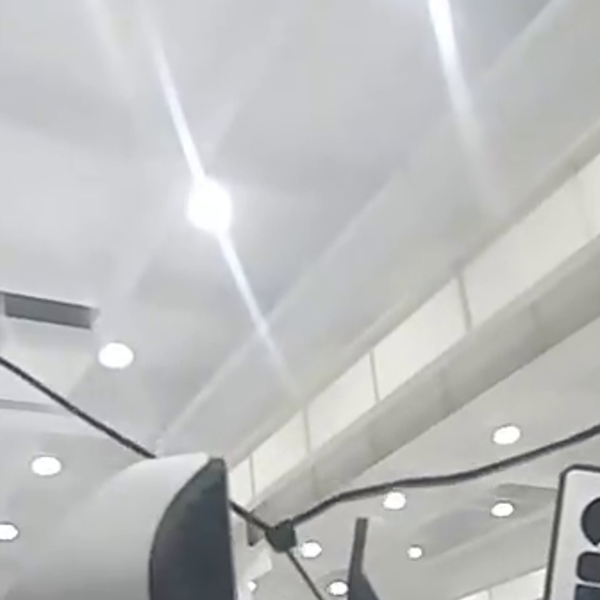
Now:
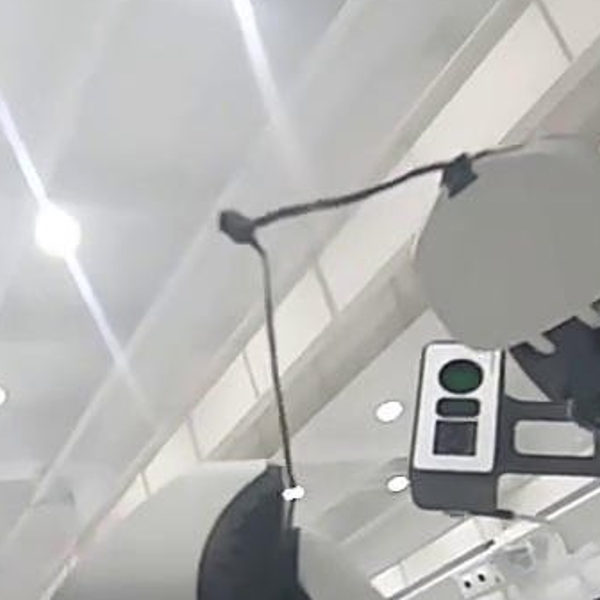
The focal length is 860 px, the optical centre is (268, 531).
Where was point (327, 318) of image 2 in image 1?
[461, 332]
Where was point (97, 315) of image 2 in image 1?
[244, 292]
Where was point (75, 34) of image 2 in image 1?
[261, 14]
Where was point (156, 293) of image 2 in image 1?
[295, 281]
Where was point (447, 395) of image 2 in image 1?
moved
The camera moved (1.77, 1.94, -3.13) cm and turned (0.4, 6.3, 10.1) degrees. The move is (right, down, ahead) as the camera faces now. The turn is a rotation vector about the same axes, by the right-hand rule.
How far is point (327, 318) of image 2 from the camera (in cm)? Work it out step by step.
In image 1: (461, 332)
Lens distortion: small
With the camera's turn undone = (461, 332) rotated by (-0.4, -6.3, -10.1) degrees = (328, 319)
Parallax in x = 328 - 327 = 1 px, too small to triangulate
Depth: about 534.7 cm
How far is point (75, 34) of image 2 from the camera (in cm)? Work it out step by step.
In image 1: (261, 14)
Lens distortion: too large to triangulate
Depth: about 445.1 cm
